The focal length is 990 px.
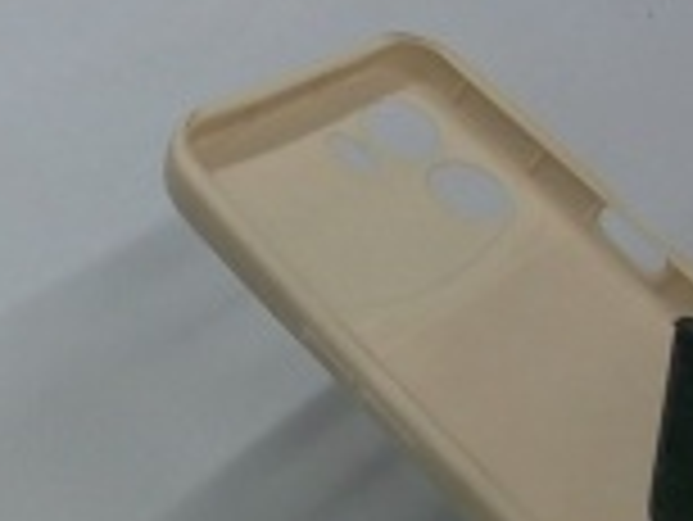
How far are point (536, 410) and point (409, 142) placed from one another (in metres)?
0.070

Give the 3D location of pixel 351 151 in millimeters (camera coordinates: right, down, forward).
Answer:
(0, -24, 223)

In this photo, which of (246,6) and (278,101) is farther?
(246,6)

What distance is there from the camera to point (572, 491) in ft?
0.605

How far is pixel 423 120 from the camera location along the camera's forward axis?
23.6cm

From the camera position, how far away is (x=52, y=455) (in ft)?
0.805

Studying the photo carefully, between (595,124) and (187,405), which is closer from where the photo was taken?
(187,405)

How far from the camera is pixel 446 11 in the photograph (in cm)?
39.5

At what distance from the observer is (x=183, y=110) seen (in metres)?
0.344

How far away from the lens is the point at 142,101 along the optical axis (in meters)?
0.346

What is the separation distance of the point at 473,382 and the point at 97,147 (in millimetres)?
183

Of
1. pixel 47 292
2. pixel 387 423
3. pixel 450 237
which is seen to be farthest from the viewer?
pixel 47 292

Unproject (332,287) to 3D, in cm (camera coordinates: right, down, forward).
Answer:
(-0.3, 0.6, 19.8)

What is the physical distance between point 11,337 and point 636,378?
166 millimetres

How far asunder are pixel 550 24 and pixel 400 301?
225 millimetres

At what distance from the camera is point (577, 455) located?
0.625ft

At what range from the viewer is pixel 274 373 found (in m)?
0.269

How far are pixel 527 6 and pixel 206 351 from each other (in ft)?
0.688

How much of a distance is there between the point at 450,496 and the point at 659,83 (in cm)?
24.8

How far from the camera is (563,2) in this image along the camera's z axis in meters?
0.404

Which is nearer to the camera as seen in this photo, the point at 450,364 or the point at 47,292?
the point at 450,364

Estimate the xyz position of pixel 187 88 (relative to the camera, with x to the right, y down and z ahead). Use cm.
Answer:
(-5.8, -6.2, 35.3)

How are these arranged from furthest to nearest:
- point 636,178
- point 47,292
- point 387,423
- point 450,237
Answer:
point 636,178 > point 47,292 > point 450,237 > point 387,423
